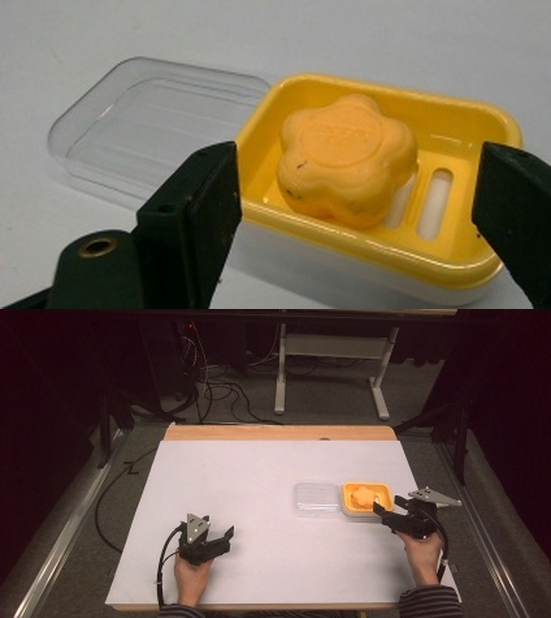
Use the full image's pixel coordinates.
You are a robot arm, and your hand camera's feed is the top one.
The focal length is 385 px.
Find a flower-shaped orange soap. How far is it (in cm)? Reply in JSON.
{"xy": [346, 155], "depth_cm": 16.2}
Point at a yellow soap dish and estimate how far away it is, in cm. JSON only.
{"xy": [470, 131], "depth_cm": 19.1}
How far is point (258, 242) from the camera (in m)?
0.193
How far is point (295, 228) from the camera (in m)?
0.157
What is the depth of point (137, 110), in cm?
27.1
